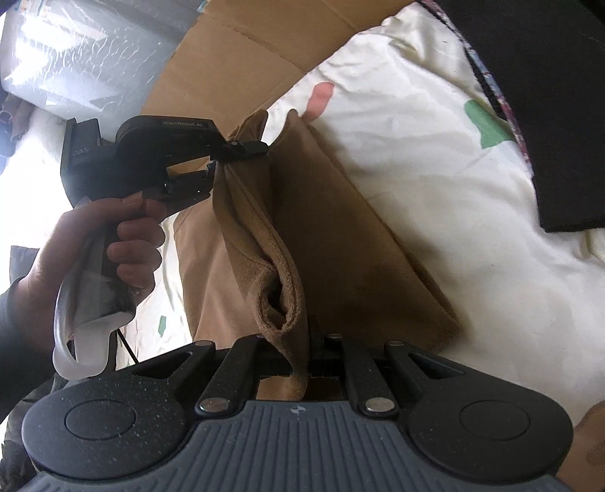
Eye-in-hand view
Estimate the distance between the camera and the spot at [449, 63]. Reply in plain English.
The depth is 0.177m.
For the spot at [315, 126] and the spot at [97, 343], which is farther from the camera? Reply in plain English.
That's the spot at [315, 126].
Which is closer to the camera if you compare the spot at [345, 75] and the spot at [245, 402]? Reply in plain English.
The spot at [245, 402] sits closer.
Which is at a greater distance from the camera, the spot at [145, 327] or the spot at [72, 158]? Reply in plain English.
That's the spot at [145, 327].
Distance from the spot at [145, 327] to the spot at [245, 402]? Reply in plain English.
About 0.587m apart.
